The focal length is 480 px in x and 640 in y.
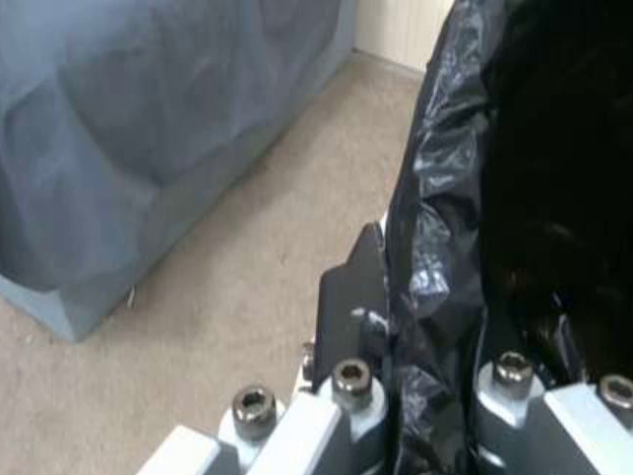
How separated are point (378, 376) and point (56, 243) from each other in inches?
17.94

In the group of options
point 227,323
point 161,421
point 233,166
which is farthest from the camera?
point 233,166

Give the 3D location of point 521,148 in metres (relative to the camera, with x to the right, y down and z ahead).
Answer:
(0.073, -0.024, 0.170)

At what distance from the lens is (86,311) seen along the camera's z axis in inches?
23.61

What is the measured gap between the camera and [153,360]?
0.602 m

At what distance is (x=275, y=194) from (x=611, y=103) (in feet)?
2.164

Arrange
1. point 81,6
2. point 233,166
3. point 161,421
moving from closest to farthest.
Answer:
point 81,6 < point 161,421 < point 233,166

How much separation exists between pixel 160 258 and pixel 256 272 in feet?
0.455

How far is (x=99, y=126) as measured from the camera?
0.474 metres

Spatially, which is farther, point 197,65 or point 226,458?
point 197,65

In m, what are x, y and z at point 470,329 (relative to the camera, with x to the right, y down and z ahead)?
(0.033, 0.015, 0.102)

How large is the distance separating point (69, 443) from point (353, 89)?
0.725 meters

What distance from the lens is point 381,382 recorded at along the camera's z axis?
4.07 inches

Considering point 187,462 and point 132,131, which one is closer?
point 187,462

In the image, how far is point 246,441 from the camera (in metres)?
0.094

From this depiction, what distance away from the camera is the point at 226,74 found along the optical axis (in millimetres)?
633

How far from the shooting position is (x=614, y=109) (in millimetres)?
169

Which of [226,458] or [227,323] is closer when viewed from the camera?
[226,458]

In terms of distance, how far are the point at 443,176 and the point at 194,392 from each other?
51.8 cm

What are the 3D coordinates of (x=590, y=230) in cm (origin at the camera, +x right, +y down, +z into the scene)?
(11.0, -0.2, 18.9)

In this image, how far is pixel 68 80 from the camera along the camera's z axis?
1.443 ft

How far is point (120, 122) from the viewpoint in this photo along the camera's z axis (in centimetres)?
49.6

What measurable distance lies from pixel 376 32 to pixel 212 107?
1.870 ft
